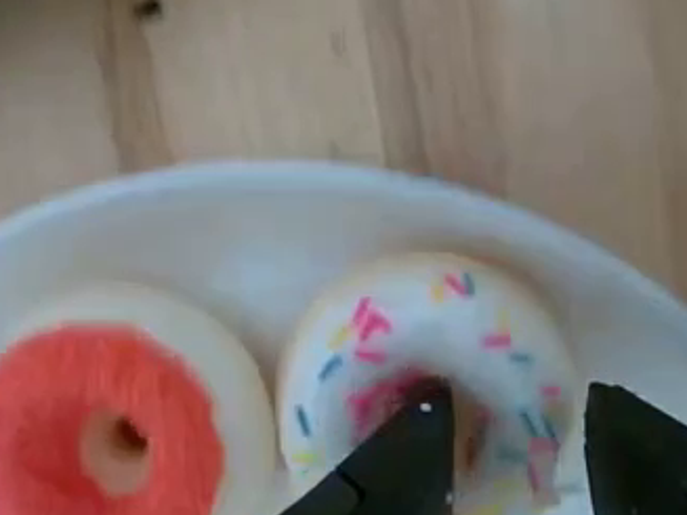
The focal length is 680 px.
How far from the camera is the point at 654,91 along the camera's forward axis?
4.37 inches

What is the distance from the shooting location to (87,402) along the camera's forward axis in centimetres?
11.3

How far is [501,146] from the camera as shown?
11.8 centimetres

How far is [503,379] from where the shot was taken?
0.10 m

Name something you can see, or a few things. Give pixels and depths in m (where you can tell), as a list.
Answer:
- round white plate [654, 354]: 0.112 m
- tiny red-iced ring donut [97, 448]

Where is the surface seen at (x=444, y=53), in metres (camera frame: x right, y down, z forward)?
(0.018, -0.036, 0.119)

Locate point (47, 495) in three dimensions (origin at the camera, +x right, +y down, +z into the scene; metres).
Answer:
(-0.047, 0.038, 0.115)

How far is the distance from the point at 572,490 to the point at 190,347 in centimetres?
7.1

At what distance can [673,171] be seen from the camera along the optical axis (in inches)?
4.39

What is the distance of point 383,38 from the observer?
0.12 m

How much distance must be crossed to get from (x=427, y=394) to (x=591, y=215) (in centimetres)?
4.4

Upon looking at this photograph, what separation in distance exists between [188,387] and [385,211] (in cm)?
4.2

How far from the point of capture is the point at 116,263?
121 millimetres

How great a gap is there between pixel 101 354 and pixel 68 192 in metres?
0.04

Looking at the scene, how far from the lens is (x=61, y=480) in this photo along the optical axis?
115 millimetres

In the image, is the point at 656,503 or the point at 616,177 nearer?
the point at 656,503

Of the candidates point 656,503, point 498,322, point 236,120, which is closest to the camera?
point 656,503

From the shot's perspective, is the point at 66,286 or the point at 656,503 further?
the point at 66,286
